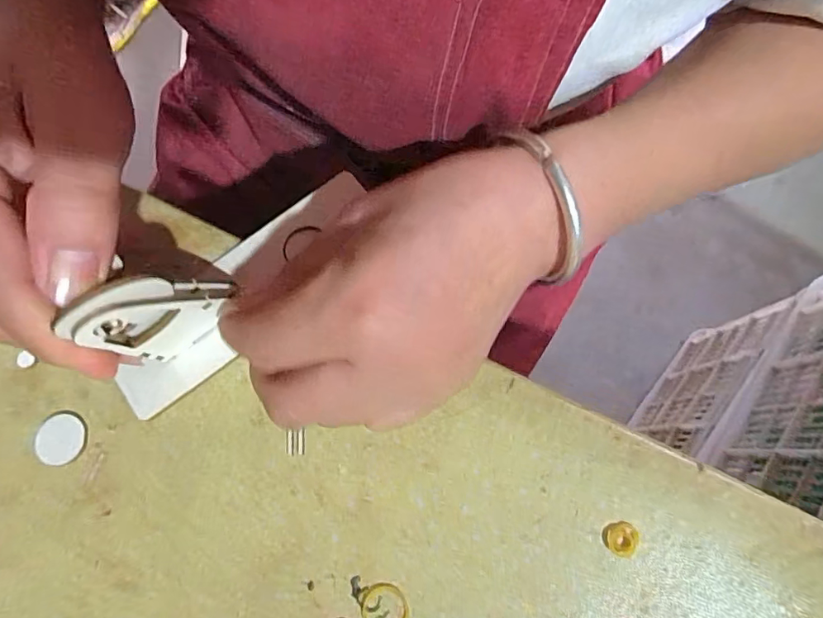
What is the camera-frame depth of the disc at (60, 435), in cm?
22.4
